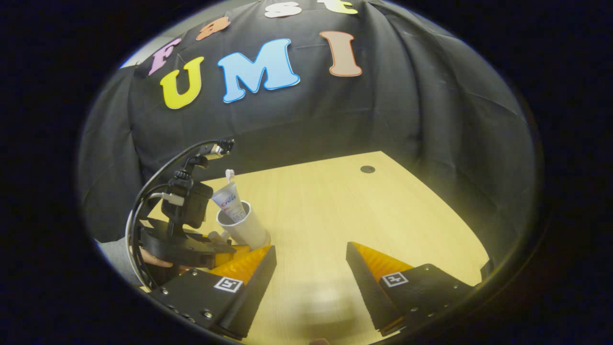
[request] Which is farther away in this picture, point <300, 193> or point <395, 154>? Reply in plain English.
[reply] Between point <300, 193> and point <395, 154>, the greater distance from the camera belongs to point <395, 154>.
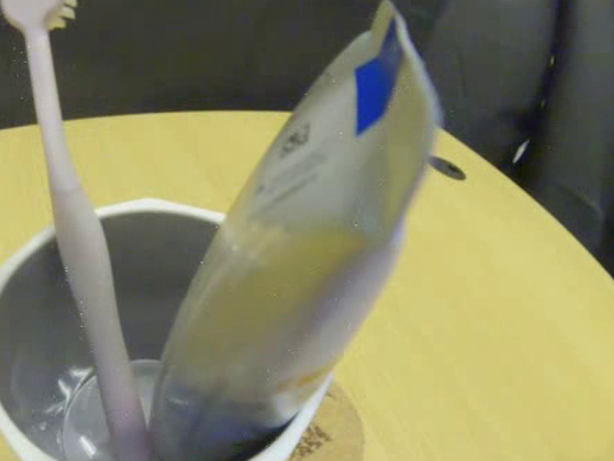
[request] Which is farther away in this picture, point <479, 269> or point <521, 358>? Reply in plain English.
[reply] Between point <479, 269> and point <521, 358>, the greater distance from the camera belongs to point <479, 269>.
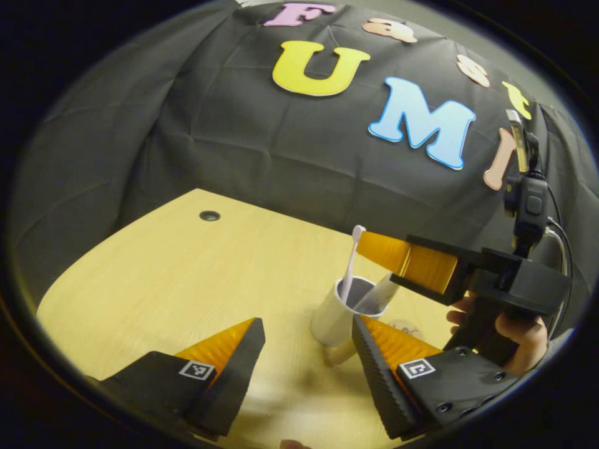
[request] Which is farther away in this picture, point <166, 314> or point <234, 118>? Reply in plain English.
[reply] Between point <166, 314> and point <234, 118>, the greater distance from the camera belongs to point <234, 118>.
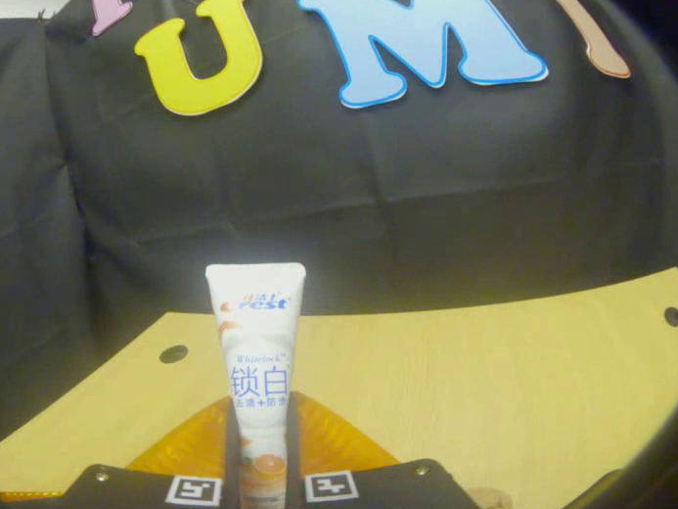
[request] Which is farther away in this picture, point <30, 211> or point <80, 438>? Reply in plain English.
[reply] Between point <30, 211> and point <80, 438>, the greater distance from the camera belongs to point <30, 211>.
